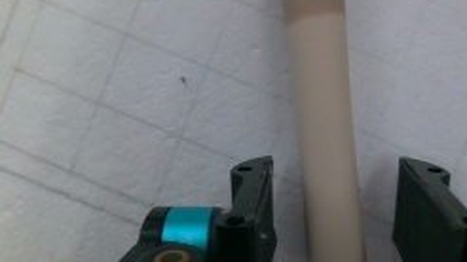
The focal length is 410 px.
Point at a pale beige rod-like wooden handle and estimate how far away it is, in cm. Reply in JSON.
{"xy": [325, 150], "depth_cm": 8.9}
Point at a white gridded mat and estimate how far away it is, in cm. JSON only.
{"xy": [74, 114], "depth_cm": 11.2}
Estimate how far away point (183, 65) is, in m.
0.111
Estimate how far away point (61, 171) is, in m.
0.112
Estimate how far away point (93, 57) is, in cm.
11.1
